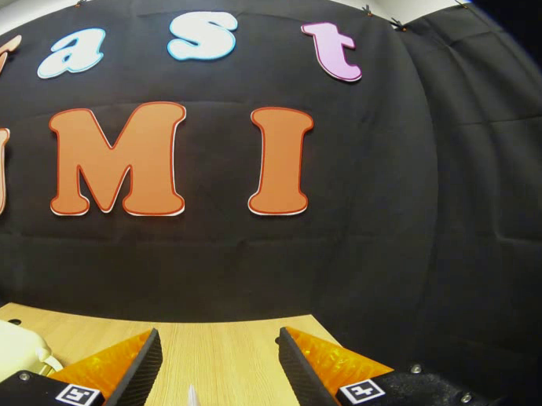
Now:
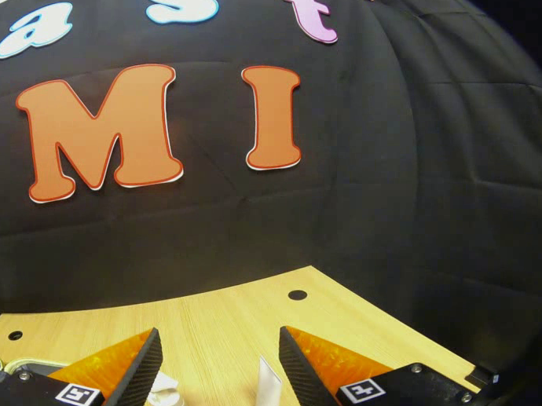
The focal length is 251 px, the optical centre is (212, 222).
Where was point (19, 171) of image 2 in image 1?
[45, 183]
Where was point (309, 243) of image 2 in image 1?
[309, 292]
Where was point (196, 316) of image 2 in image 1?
[177, 342]
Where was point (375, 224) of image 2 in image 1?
[384, 278]
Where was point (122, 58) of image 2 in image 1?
[142, 93]
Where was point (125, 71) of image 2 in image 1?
[141, 106]
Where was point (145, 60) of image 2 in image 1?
[161, 97]
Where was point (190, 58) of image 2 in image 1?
[203, 97]
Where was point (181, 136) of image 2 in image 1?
[187, 174]
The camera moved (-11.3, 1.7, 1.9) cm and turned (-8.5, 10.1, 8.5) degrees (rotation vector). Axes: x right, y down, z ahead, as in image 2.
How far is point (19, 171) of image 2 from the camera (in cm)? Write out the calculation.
Match in image 1: (45, 183)
Lens distortion: too large to triangulate
Depth ~ 42.0 cm
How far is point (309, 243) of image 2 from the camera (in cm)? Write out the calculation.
Match in image 1: (309, 292)
Lens distortion: too large to triangulate
Depth ~ 74.4 cm
